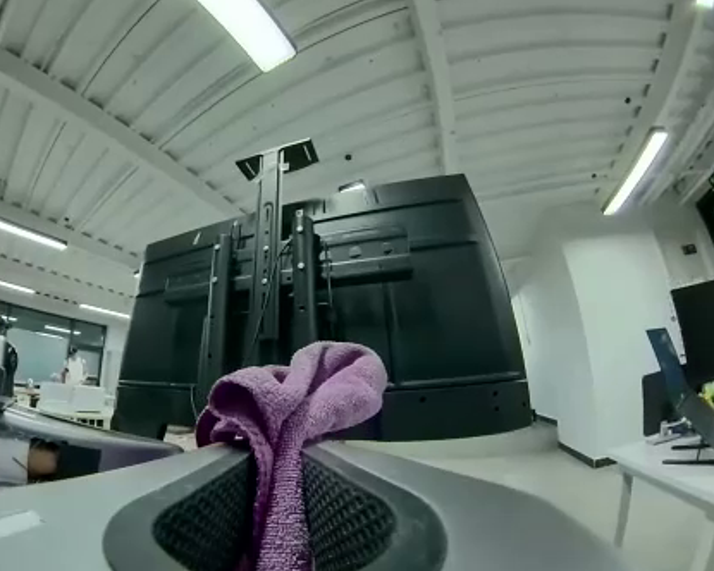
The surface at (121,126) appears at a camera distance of 118.9 cm.
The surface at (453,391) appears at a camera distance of 51.2 cm.
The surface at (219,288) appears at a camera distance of 54.8 cm.
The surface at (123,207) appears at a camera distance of 193.8 cm.
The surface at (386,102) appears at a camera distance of 167.5 cm.
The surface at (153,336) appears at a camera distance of 64.0 cm.
